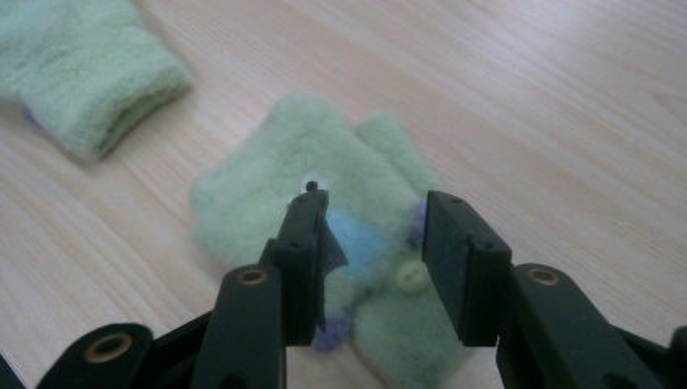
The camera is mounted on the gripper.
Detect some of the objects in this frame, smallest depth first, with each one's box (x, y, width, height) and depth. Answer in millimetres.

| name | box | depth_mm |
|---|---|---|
| green fuzzy glove | [191, 96, 271, 291] | 140 |
| green fuzzy glove | [0, 0, 190, 160] | 147 |

